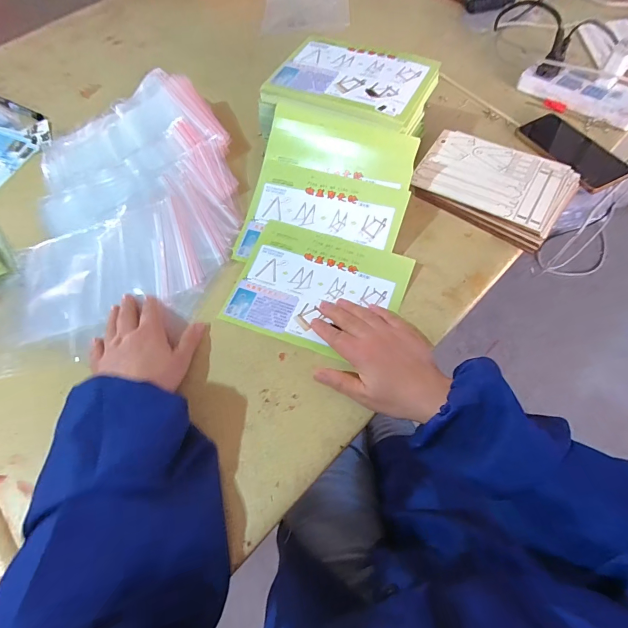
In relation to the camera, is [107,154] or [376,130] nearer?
[376,130]

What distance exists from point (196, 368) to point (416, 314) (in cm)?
27.4

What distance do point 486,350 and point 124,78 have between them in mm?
1167

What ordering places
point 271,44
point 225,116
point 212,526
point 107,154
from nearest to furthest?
1. point 212,526
2. point 107,154
3. point 225,116
4. point 271,44

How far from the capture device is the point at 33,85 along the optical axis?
0.748m

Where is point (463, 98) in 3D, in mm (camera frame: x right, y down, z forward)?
(259, -373, 616)

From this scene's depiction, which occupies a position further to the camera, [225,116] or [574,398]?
[574,398]

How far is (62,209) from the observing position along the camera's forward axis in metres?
0.538

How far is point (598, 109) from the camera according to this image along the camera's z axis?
1.784 feet

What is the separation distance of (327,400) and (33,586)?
0.273 m

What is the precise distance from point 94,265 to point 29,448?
242 millimetres

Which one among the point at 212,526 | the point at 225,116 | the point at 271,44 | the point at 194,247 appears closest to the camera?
the point at 212,526

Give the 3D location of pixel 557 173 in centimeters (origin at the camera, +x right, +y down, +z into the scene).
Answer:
(32.5, -18.8, 47.4)

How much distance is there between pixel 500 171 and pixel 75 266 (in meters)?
0.602

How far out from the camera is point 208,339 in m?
0.441

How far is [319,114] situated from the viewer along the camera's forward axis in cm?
47.4

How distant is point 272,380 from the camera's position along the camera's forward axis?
413 millimetres

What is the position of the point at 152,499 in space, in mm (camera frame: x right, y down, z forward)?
(-137, 157, 301)

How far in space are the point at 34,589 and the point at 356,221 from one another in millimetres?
460

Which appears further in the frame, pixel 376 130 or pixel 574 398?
pixel 574 398

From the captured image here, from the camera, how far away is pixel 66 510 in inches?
10.87

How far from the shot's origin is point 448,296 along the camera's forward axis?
1.466 ft

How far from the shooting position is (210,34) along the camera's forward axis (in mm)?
820
